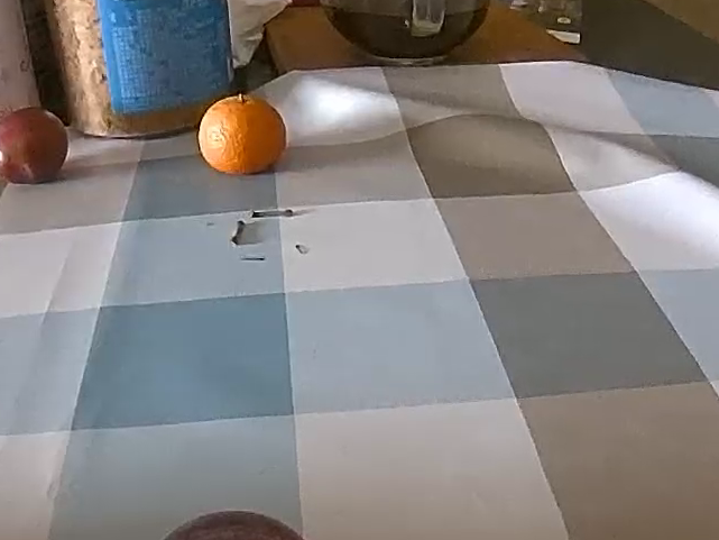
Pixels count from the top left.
Sweeping your eyes across the image from left to right, which do you reach first, the bright orange mandarin @ (242, 130) or the small maroon round fruit @ (31, 140)?

the small maroon round fruit

To drag the small maroon round fruit @ (31, 140) away from the centre of the photo, which way should it be pulled, right or left?

left

